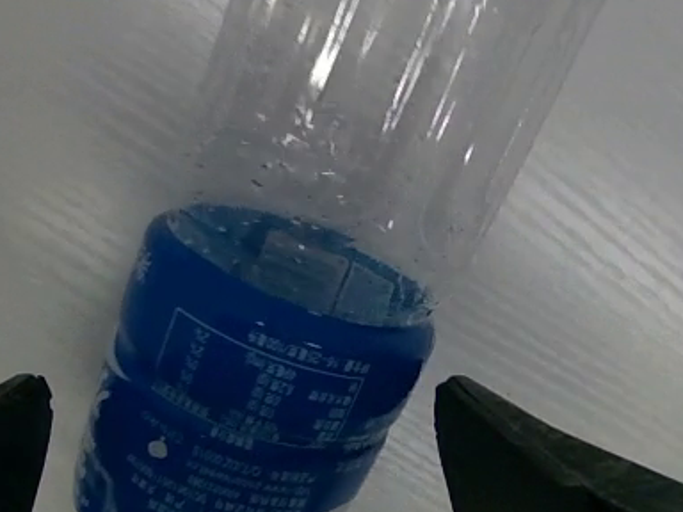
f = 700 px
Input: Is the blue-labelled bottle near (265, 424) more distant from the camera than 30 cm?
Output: No
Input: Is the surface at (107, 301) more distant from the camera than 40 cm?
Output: No
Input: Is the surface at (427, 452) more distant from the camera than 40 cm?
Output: No
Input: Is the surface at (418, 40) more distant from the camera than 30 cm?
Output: No
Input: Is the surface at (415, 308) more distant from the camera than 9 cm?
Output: Yes
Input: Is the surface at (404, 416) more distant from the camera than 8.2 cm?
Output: Yes
